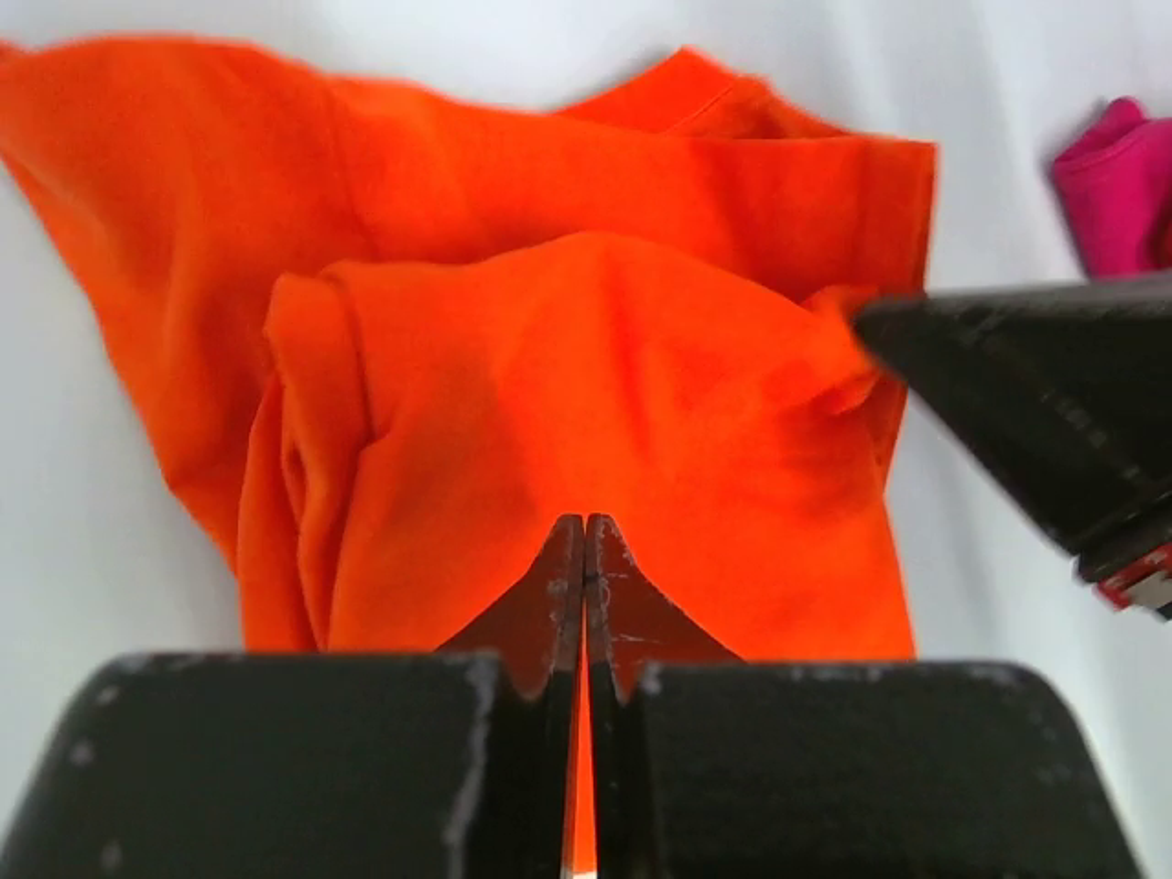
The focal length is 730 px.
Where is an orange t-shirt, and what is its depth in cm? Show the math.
Location: (586, 367)
Edge pixels: (105, 341), (866, 360)
Span in the image = √((866 − 105)² + (360 − 341)²) = 761 px
Actual span ≈ 19.9 cm
Depth = focal length × actual span ÷ span in the image = 730 × 19.9 ÷ 761 = 19.1 cm
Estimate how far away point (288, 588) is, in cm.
16.6
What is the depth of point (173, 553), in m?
0.177
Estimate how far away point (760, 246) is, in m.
0.228
